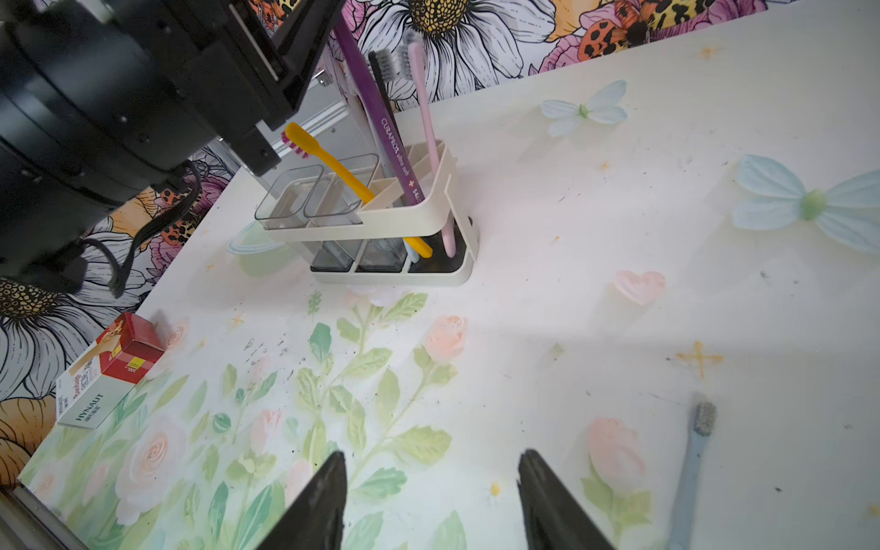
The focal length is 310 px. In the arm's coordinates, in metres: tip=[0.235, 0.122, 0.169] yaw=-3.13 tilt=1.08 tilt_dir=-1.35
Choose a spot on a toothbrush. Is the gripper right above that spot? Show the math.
Toothbrush: at (704, 417)
Where the gripper would land: (519, 487)
Offset right in the image ~ 0.128 m
Offset up in the image ~ 0.038 m
Image right, in the arm's axes = (cos(yaw), sin(yaw)) = (cos(-3.13), sin(-3.13)) = (-1.000, -0.012)
Image up, in the arm's axes = (-sin(yaw), cos(yaw)) = (0.012, -1.000)
Move = offset right * image right + offset up * image up = 0.128 * (-1.000, -0.012) + 0.038 * (0.012, -1.000) = (-0.128, -0.040) m
Target = tip + move = (0.235, 0.122) + (-0.128, -0.040) = (0.107, 0.082) m
Distance to move = sqrt((-0.128)**2 + (-0.040)**2) = 0.134 m
Lined up (within 0.02 m)? 0.134 >= 0.02, so no
